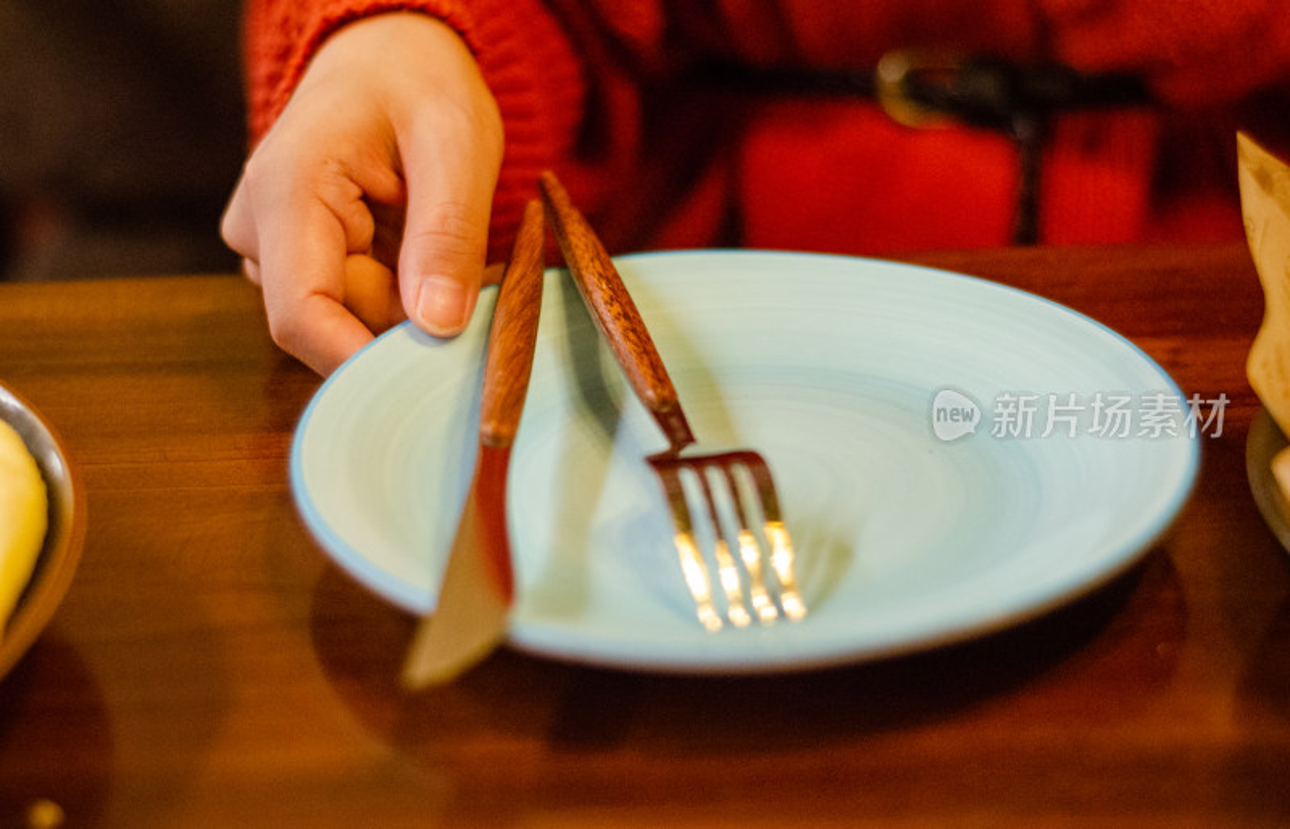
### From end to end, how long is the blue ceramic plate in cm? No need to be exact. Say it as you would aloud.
twenty-eight centimetres

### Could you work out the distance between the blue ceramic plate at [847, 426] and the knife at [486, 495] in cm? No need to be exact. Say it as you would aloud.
fourteen centimetres

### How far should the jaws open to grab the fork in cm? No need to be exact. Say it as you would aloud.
three centimetres

